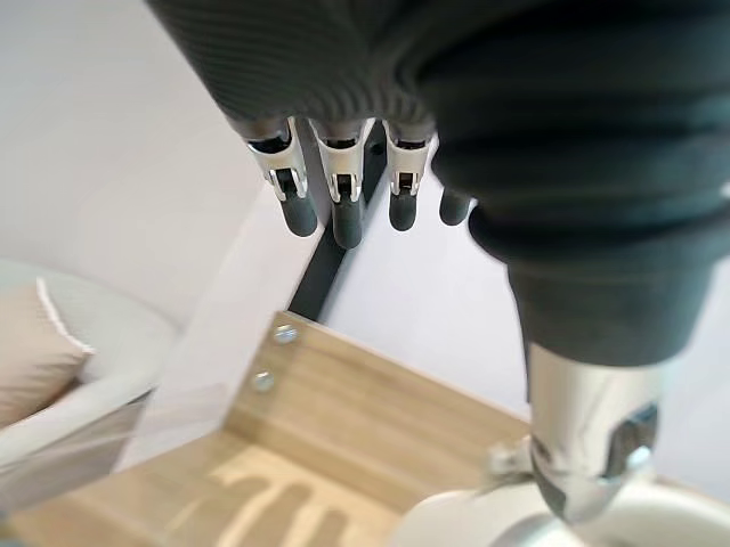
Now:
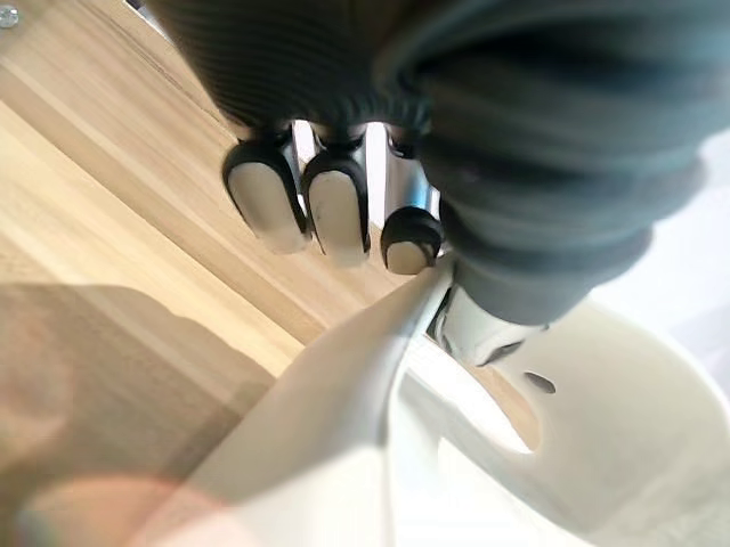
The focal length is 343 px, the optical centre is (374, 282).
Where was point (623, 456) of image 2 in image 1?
out of view
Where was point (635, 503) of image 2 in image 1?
out of view
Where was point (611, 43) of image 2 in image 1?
on the gripper
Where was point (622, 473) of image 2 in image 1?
out of view
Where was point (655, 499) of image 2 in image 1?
out of view
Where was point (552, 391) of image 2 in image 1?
out of view
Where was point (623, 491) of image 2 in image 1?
out of view
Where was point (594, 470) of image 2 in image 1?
out of view
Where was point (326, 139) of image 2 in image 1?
on the gripper
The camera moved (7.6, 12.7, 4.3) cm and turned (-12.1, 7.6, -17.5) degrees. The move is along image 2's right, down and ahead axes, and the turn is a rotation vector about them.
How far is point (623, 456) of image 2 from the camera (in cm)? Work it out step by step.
Same point in image 1: out of view, so can't triangulate
Depth: about 14.6 cm
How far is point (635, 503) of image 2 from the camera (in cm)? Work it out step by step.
Same point in image 1: out of view, so can't triangulate
Depth: about 14.6 cm
